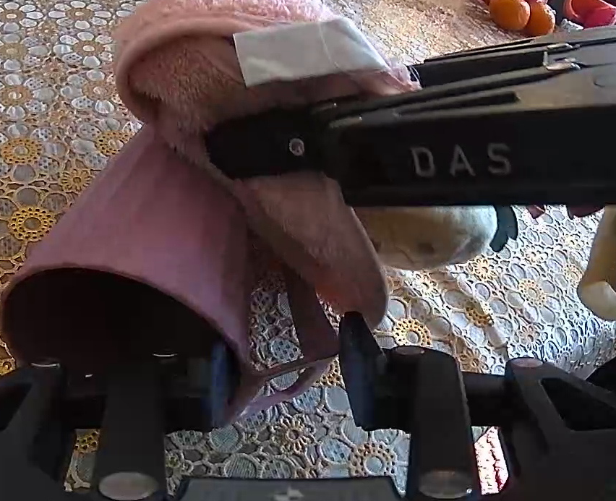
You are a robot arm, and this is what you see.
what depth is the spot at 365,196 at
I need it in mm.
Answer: around 125 mm
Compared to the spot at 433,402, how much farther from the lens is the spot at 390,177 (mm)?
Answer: around 33 mm
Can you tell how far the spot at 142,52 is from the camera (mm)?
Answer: around 133 mm
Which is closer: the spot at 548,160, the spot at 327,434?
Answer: the spot at 548,160
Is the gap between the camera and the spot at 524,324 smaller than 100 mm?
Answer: no
